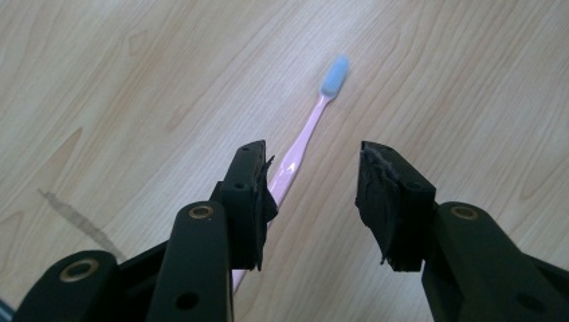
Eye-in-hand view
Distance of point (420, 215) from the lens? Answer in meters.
approximately 0.076 m
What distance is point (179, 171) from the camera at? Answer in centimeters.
approximately 20.0 cm
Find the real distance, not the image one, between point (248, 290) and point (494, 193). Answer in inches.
approximately 6.9 in
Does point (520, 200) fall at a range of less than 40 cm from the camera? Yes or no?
yes
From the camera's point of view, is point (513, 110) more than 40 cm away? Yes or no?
no
